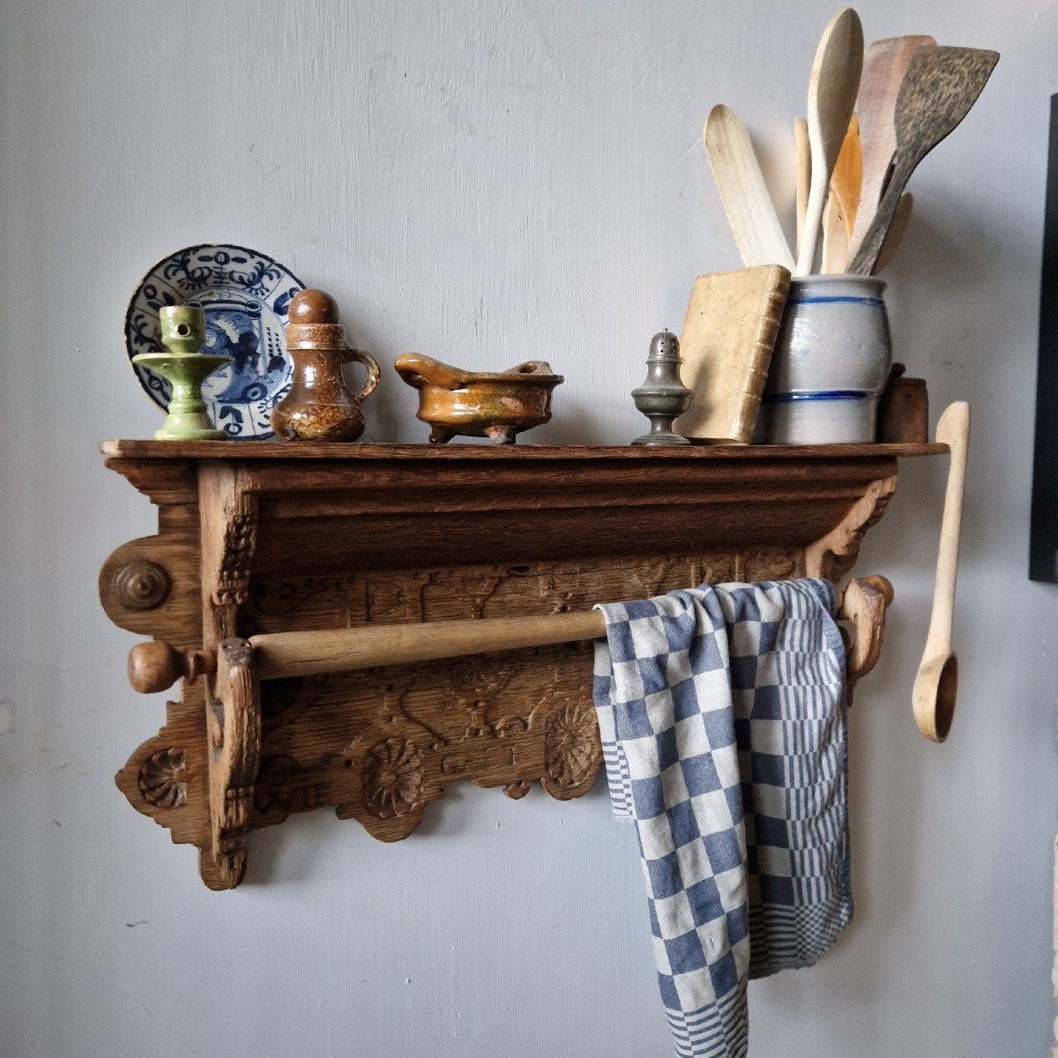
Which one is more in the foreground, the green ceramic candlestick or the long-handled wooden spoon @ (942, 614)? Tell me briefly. the green ceramic candlestick
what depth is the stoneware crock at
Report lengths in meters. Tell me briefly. I'd say 1.32 meters.
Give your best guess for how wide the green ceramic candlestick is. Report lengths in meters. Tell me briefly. About 0.07 meters across.
